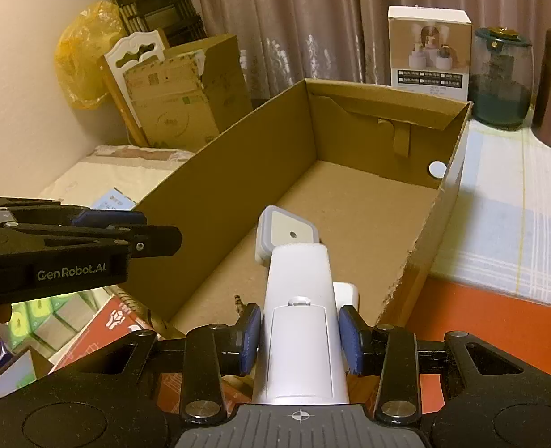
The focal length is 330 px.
distance from camera to the surface at (294, 85)?
[a] 595 mm
[b] 905 mm
[c] 390 mm
[d] 256 mm
=> [c]
depth of the surface at (475, 360)
[a] 155 mm
[b] 71 mm
[c] 336 mm
[d] 33 mm
=> [b]
How far back from the lens is the surface at (43, 104)?
[a] 756 mm
[b] 1175 mm
=> [b]
Pick the nearer of the surface at (446, 226) and the surface at (61, 330).
[a] the surface at (61, 330)
[b] the surface at (446, 226)
=> [b]
Which has the larger depth value, the surface at (502, 318) or the surface at (485, 204)?
[a] the surface at (502, 318)
[b] the surface at (485, 204)
=> [b]
I want to know how far the surface at (502, 318) is from the surface at (43, 104).
[a] 606 mm
[b] 1695 mm
[c] 1013 mm
=> [b]
What's the as-the-crow-flies distance from the surface at (61, 330) to the surface at (446, 226)?
[a] 822 mm
[b] 1271 mm
[c] 532 mm
[d] 1964 mm
=> [a]
